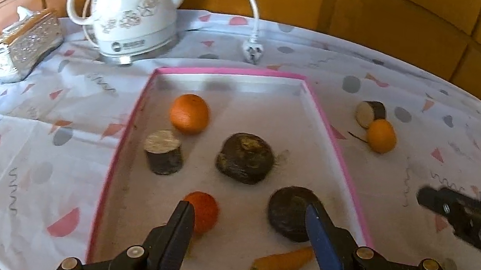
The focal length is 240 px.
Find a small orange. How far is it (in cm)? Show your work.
Position in the image: (189, 113)
Endpoints: (169, 114), (209, 114)
Apparent span = 209 - 169 = 40 px
True span ~ 3.8 cm
Depth = focal length * true span / apparent span = 240 * 3.8 / 40 = 22.8 cm
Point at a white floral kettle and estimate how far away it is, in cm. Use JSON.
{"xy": [136, 0], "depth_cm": 26.9}
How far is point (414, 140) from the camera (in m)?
0.28
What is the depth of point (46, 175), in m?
0.18
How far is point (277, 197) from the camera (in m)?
0.17
